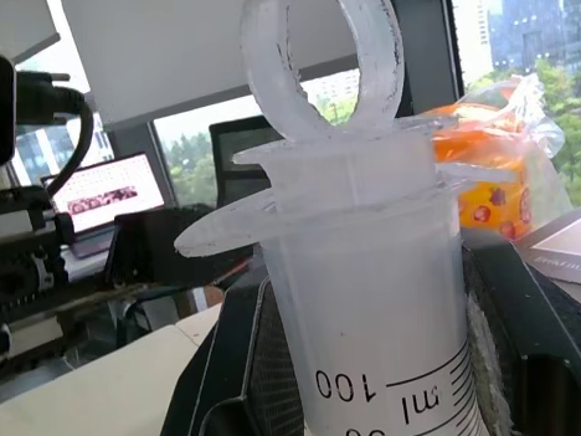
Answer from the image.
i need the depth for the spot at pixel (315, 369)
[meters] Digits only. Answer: 0.080
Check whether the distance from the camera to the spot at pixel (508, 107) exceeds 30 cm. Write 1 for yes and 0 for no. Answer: 1
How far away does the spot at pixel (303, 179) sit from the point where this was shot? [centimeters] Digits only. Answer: 7.5
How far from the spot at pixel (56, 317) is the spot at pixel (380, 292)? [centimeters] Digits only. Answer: 12.9
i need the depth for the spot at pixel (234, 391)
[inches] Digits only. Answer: 2.4
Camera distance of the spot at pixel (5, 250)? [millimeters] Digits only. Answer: 158
